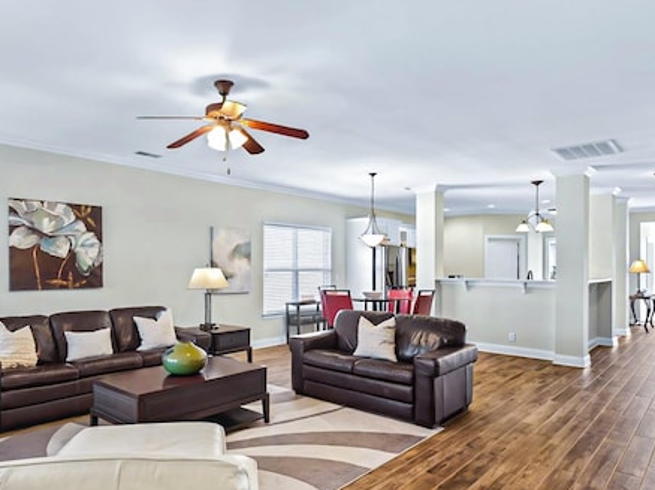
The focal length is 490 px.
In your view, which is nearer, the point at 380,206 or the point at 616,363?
the point at 616,363

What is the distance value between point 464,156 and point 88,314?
14.8ft

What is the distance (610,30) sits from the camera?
2.82 m

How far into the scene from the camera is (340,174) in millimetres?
6813

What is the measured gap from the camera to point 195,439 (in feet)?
8.22

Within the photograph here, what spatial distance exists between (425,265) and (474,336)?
52.9 inches

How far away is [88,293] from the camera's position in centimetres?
548

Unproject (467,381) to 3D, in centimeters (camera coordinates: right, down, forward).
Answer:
(126, 125, 447)

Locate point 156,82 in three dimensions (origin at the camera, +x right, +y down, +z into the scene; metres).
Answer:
(-1.23, -1.16, 3.44)

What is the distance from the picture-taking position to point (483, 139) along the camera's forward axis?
5.10m

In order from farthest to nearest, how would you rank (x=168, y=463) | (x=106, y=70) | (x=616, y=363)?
(x=616, y=363) > (x=106, y=70) > (x=168, y=463)

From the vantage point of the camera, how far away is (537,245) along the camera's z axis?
12.2 meters

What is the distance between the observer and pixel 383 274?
935 cm

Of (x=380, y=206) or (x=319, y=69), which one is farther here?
(x=380, y=206)

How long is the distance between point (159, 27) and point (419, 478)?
311 centimetres

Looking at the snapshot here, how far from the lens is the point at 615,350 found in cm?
771

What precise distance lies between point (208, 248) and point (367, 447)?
4.09m

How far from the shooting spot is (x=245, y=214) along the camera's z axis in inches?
293

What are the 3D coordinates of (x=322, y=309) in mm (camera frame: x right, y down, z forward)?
(-100, 1080, 8019)

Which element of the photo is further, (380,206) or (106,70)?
(380,206)

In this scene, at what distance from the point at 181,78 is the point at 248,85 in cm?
47

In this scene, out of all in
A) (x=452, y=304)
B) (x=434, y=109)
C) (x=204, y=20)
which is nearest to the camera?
(x=204, y=20)

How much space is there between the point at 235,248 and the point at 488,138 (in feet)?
12.7
